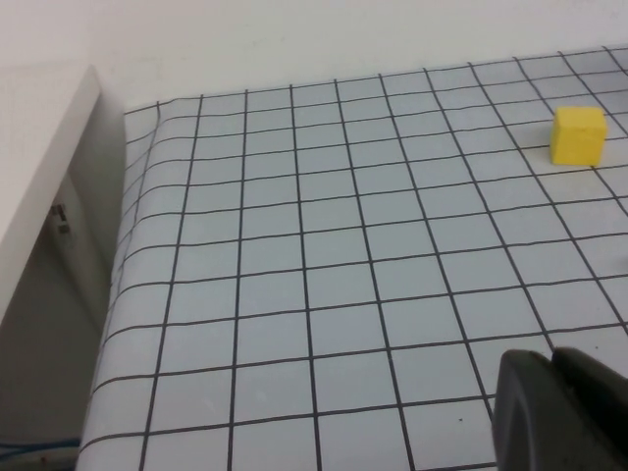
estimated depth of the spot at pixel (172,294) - 45.0 cm
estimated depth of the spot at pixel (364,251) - 47.3 cm
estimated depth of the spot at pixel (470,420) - 35.3 cm
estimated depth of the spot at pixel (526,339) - 39.7 cm
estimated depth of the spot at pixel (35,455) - 102.3 cm
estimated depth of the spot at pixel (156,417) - 36.8 cm
